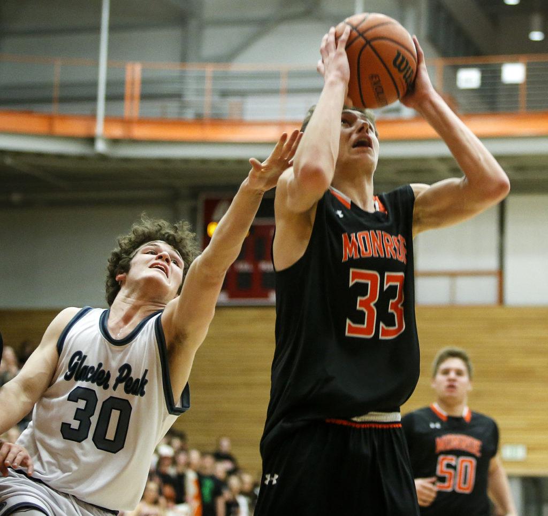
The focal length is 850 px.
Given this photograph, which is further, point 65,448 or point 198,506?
point 198,506

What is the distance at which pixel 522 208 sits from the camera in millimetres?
16953

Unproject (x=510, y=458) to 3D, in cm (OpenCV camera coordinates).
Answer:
(420, 356, 1516)

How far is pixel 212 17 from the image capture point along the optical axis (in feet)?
66.3

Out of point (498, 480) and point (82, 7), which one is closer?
point (498, 480)

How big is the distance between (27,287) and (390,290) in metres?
17.2

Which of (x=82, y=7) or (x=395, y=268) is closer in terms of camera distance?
(x=395, y=268)

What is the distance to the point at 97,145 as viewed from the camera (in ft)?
52.7

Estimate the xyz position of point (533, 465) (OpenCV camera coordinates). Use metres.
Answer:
(4.57, 3.66, 15.01)

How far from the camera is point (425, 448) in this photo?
6.12 meters

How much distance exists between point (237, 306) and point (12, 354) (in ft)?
20.7

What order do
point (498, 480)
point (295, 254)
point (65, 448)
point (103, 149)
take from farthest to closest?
point (103, 149) > point (498, 480) > point (65, 448) > point (295, 254)

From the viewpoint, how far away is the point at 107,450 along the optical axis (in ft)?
11.9

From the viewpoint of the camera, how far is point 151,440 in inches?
146

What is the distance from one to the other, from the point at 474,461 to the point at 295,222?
148 inches

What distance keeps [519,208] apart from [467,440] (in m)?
11.5

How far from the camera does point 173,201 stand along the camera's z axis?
61.8 feet

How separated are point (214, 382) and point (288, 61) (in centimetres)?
761

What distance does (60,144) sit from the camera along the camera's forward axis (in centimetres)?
1614

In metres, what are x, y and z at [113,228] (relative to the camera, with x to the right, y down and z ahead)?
(-3.58, -0.66, 19.06)

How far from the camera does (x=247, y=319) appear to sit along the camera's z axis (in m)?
17.4

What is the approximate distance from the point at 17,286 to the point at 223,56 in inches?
280

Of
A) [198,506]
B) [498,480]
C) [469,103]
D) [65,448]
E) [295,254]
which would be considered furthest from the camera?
[469,103]
